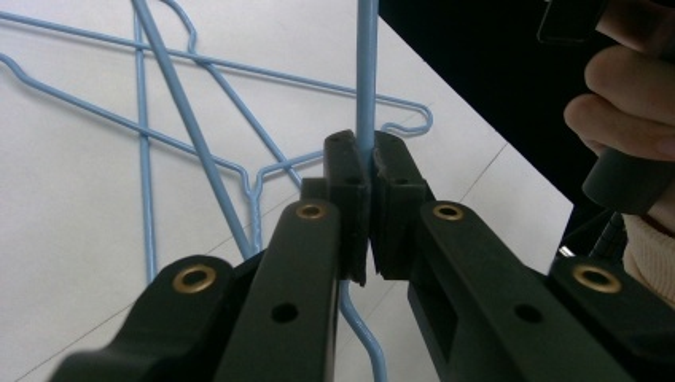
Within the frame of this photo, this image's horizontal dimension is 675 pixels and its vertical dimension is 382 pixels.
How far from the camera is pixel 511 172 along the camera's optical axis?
0.389 metres

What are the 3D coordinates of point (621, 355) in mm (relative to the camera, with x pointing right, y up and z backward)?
(42, -24, -51)

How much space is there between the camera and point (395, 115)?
0.343m

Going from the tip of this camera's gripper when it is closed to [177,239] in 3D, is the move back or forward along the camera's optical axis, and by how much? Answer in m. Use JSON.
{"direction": "forward", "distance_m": 0.082}

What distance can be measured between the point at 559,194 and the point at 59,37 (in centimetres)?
49.3

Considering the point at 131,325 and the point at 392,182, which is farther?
the point at 392,182

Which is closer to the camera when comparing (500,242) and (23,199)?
(500,242)

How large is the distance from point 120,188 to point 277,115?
0.408 ft

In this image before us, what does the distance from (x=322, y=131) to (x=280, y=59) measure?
8.2 cm

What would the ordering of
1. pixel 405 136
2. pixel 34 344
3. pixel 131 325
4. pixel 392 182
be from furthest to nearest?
pixel 405 136 → pixel 34 344 → pixel 392 182 → pixel 131 325

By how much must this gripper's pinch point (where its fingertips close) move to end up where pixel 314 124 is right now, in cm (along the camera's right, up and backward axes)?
(-2.4, 5.0, -17.7)

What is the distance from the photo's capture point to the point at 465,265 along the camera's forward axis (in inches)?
2.49

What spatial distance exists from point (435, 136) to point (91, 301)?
0.312 meters

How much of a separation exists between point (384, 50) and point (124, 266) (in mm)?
344

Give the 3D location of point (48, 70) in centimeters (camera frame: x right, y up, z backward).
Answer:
(-17.4, 7.2, -20.6)

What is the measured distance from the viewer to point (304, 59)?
0.324m

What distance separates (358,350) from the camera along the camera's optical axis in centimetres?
20.4

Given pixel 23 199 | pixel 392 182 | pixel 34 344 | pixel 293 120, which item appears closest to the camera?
pixel 392 182

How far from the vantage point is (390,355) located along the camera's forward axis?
0.696ft

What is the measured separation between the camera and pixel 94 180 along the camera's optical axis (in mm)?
186

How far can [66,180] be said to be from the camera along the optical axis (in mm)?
179

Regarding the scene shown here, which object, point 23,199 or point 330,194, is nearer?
point 330,194

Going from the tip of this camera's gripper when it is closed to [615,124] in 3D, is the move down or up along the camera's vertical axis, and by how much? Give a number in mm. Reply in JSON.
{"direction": "up", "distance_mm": 19}

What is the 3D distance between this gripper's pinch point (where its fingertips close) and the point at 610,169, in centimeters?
10.3

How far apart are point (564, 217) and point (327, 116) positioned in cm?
29.7

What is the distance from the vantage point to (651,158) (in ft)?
0.385

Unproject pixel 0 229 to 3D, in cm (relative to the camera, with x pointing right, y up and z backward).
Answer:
(-15.4, -1.8, -15.7)
